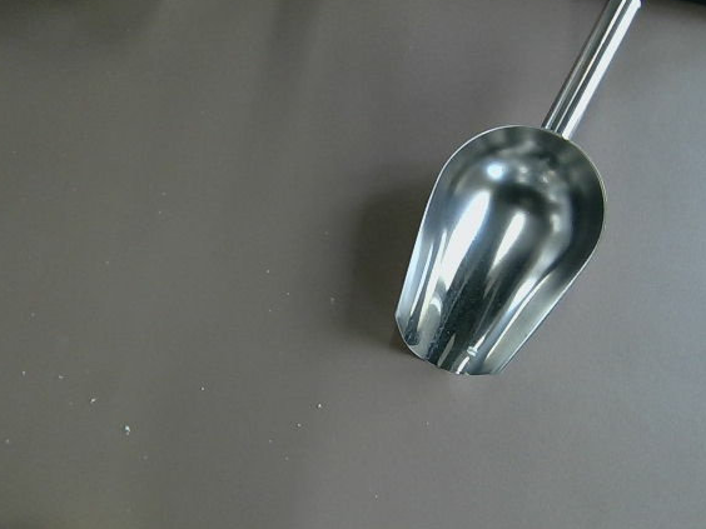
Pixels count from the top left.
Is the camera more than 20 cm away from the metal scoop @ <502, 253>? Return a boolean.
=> true
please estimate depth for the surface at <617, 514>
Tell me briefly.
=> 32.8 cm, roughly.
